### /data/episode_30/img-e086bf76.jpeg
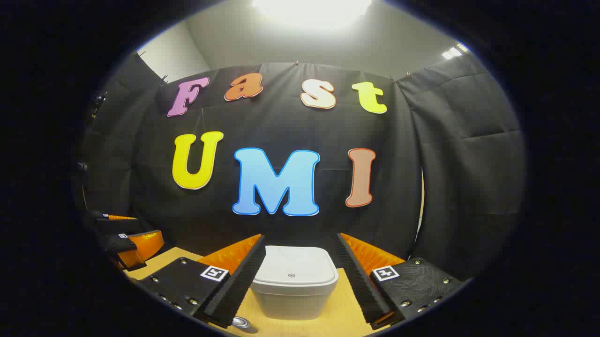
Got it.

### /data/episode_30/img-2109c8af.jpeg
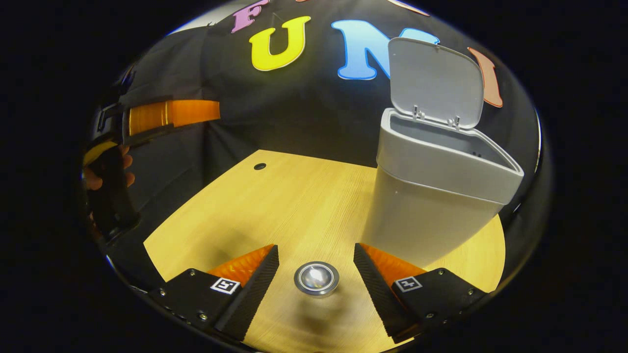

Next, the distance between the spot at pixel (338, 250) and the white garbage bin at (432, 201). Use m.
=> 0.227 meters
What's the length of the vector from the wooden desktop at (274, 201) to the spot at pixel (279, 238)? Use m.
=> 0.139 meters
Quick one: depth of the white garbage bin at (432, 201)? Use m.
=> 0.137 meters
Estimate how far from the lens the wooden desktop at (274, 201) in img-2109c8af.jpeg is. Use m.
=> 0.432 meters
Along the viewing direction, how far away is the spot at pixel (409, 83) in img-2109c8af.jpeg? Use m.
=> 0.186 meters
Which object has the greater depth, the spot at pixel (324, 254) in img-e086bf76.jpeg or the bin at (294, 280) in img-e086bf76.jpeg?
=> the spot at pixel (324, 254) in img-e086bf76.jpeg
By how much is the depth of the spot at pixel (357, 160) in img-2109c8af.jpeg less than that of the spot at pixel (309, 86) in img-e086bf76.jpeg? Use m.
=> 0.107 meters
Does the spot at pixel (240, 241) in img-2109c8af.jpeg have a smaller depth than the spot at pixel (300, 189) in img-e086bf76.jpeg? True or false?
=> true
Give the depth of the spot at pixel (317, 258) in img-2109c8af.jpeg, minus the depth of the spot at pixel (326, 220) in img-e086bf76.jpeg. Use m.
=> -0.305 meters
